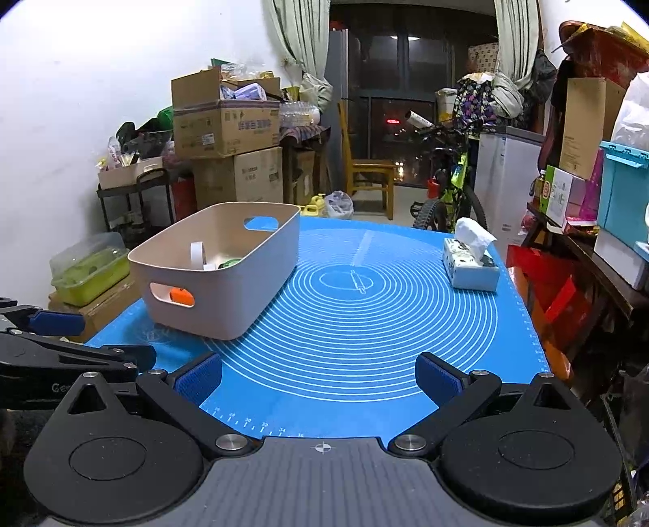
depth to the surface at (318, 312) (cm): 46.7
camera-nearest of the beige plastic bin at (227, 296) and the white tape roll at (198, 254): beige plastic bin
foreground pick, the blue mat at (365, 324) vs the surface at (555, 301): blue mat at (365, 324)
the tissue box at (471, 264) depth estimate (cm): 49.8
